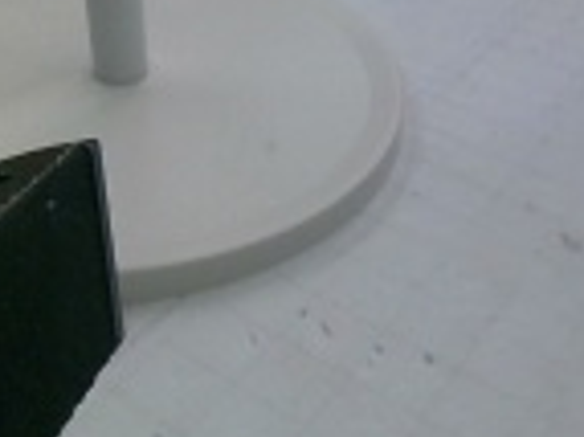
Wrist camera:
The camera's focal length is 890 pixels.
Prompt: Compute the depth of the surface at column 206, row 34 in camera coordinates. In mm, please. Leave out the unit.
Response: 360

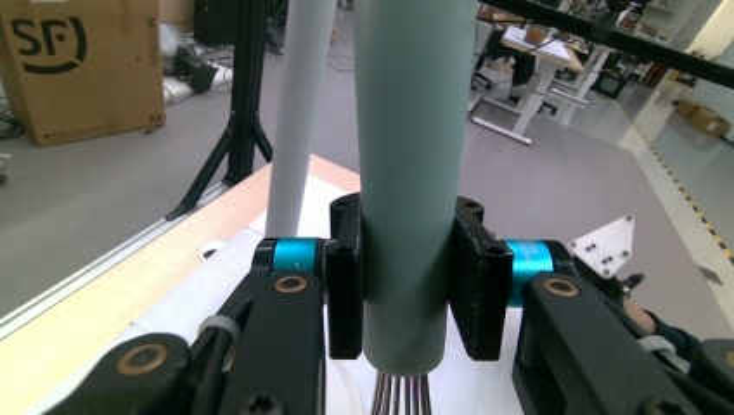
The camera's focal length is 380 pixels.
Prompt: Compute the depth of the surface at column 170, row 172 in camera coordinates. In mm, please. Leave out the unit.
Response: 1610

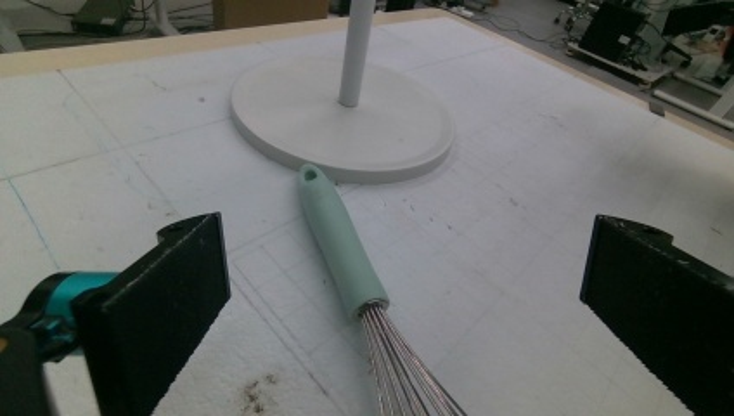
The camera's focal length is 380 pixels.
Prompt: Compute the depth of the surface at column 64, row 229 in camera coordinates. In mm, please. Leave out the unit.
Response: 206

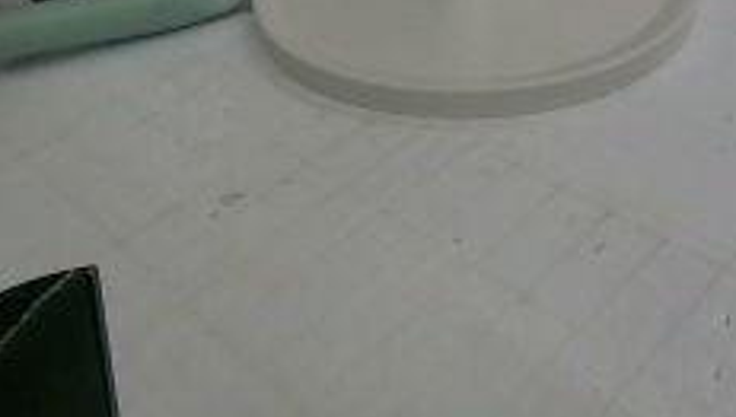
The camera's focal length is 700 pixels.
Prompt: Compute the depth of the surface at column 460, row 30 in camera coordinates. In mm, please. Leave out the unit.
Response: 304

